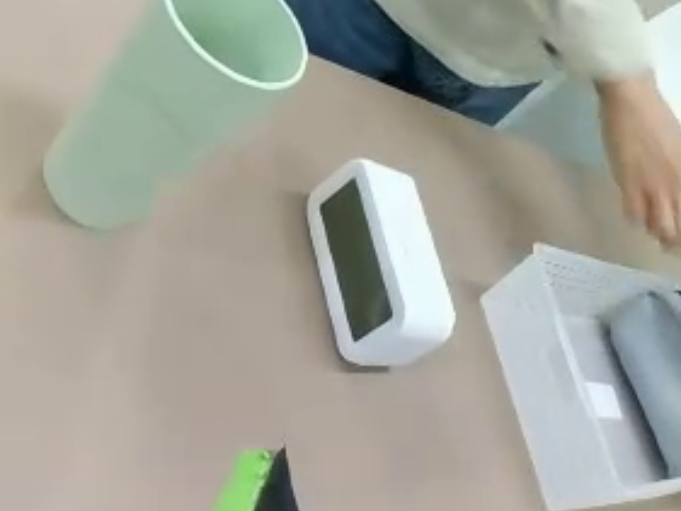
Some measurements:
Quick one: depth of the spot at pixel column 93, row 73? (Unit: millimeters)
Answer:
about 570 mm
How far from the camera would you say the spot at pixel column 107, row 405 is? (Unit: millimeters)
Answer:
about 460 mm
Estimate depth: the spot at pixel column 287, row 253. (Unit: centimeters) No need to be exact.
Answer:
about 61 cm
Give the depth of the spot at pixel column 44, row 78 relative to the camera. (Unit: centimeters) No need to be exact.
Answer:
about 54 cm
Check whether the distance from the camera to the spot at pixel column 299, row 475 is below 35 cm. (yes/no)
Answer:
no
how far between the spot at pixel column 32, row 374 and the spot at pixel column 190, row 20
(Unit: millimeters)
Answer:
about 205 mm
